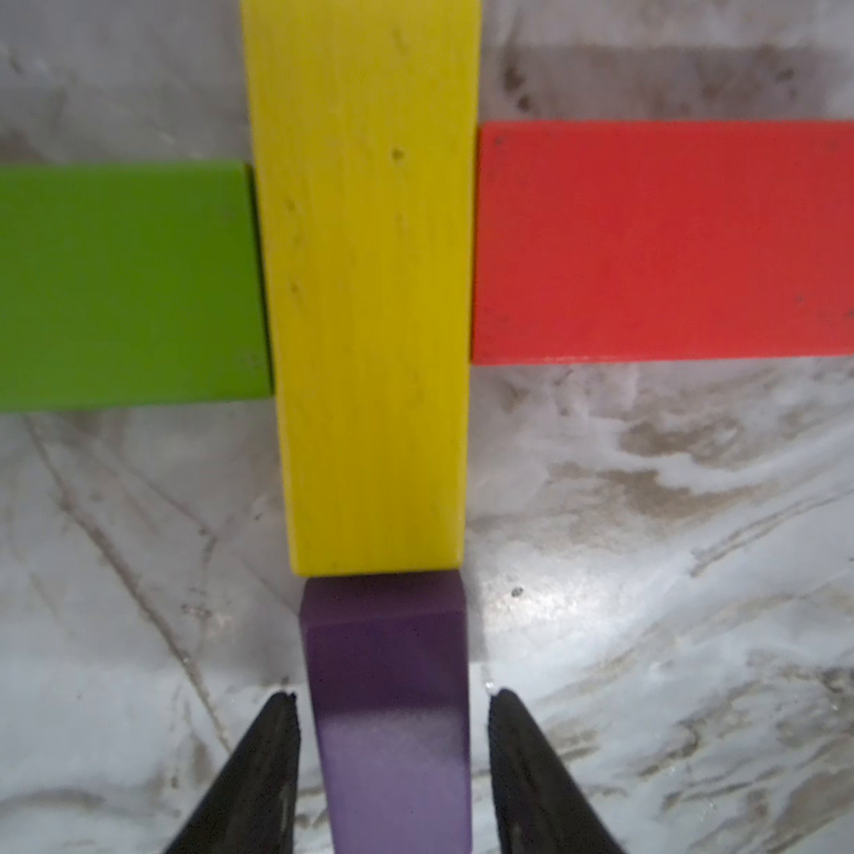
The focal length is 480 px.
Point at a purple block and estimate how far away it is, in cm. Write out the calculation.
Pixel: (388, 665)
Opposite edges: (313, 718), (469, 712)
Span in the image = √((469 - 313)² + (718 - 712)²) = 156 px
Physical span ≈ 2.8 cm
Depth = focal length · physical span / span in the image = 480 · 2.8 / 156 = 8.6 cm
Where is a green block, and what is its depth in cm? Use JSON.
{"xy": [17, 287], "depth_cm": 6.3}
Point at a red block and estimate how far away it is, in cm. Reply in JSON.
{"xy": [682, 244], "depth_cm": 6.6}
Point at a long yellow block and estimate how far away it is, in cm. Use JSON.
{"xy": [365, 294], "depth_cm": 6.6}
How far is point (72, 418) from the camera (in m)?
0.083
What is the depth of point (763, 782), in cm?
12.2
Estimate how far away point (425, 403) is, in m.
0.071
